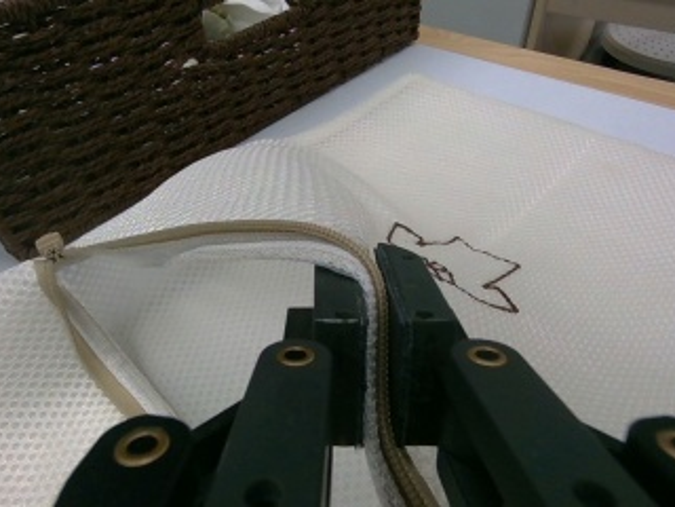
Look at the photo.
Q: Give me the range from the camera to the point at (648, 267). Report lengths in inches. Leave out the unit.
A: 8.7
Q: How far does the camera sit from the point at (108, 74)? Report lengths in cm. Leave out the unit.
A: 23.5
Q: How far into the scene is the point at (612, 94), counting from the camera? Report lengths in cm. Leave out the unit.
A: 34.3
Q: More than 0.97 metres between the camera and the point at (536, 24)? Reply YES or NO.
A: YES
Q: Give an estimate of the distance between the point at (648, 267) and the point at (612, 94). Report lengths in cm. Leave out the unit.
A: 18.4
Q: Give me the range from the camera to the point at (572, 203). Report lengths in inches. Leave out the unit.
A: 10.0
